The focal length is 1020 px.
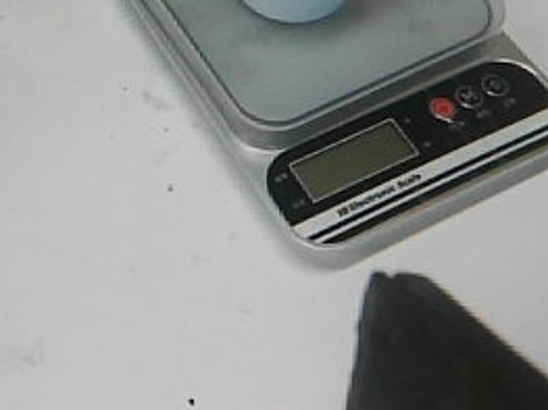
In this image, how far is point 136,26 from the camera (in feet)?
1.636

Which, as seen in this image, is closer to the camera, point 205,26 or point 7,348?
point 7,348

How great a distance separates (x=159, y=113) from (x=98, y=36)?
0.181 ft

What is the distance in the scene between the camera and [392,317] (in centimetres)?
11.4

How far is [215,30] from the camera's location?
0.453m

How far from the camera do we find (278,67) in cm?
44.7

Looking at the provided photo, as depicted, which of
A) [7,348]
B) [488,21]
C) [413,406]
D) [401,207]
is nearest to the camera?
[413,406]

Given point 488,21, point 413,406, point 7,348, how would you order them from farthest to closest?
point 488,21 > point 7,348 > point 413,406

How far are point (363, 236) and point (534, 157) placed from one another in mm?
88

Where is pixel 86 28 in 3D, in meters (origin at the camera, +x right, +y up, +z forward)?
(-0.093, 0.087, 0.495)

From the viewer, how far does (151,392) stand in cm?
40.7

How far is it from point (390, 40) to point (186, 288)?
0.143 metres

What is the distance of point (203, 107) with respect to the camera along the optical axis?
47.5 cm

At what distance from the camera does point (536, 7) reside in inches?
20.75

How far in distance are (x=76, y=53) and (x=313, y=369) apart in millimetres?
190

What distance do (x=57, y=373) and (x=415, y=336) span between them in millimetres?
320

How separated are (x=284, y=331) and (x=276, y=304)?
12 millimetres

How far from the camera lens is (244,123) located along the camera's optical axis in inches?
17.12

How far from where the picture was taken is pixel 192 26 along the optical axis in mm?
454

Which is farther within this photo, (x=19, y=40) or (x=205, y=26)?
(x=19, y=40)

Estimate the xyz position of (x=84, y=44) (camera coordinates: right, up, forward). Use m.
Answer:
(-0.093, 0.078, 0.490)

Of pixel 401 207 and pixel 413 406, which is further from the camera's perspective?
pixel 401 207

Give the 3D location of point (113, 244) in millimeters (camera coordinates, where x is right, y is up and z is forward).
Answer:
(-69, -17, 437)
